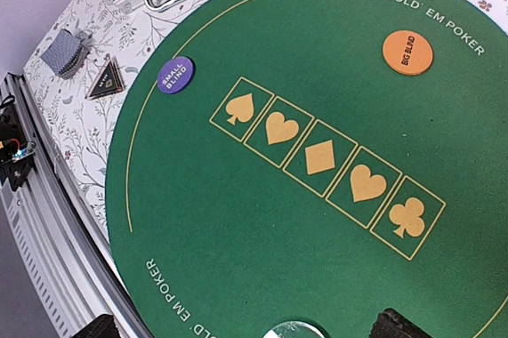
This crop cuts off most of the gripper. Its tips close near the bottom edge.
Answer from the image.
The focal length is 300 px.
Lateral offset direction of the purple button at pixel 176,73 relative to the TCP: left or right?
left

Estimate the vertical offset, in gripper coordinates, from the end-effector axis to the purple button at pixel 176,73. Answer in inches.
2.2 in up

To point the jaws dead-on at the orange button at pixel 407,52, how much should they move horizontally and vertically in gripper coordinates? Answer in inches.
6.0 in right / 3.6 in up

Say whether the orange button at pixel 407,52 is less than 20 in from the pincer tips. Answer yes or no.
yes

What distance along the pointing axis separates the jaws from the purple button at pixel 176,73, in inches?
approximately 10.8 in

